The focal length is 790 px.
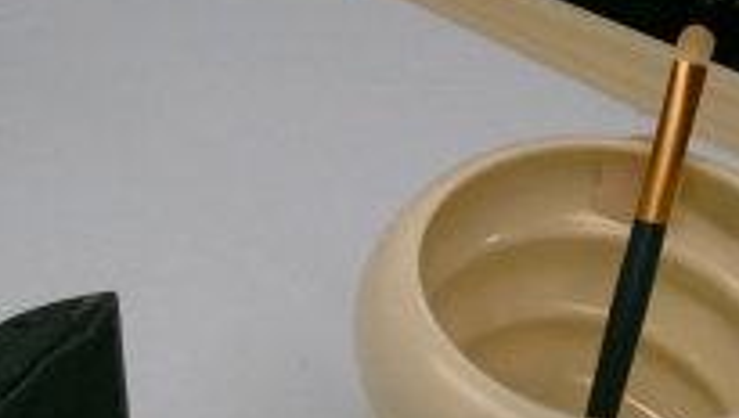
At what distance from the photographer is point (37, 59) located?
428mm

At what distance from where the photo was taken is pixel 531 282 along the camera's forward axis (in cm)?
20.9

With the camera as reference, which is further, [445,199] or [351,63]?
[351,63]

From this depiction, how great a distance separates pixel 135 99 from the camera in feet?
1.287

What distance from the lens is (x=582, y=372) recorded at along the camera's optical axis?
0.224 metres

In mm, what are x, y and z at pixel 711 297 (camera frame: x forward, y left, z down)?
(190, -86, 22)

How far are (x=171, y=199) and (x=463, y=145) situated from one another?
12.6cm

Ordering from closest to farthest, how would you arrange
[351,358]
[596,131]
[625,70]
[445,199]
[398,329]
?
[398,329] → [445,199] → [351,358] → [596,131] → [625,70]

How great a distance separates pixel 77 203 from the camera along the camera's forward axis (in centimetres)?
33.5

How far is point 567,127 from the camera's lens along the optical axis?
351mm

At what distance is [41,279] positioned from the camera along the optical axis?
302mm

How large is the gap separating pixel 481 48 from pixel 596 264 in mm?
225

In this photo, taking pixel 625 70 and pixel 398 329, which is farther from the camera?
pixel 625 70

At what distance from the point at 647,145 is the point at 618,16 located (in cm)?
128.4

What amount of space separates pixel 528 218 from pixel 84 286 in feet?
0.591

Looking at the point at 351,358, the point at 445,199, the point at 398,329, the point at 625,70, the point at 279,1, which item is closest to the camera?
the point at 398,329

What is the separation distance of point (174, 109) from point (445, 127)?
0.425 feet

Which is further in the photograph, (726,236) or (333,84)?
(333,84)

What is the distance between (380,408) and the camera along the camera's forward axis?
5.98 inches

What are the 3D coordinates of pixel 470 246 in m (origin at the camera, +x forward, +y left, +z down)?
(0.191, -0.025, 0.009)

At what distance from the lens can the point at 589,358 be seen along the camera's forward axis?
222mm

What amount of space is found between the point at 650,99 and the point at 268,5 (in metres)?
0.217

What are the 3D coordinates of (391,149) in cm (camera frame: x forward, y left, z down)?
(34.8, -1.0, -2.6)
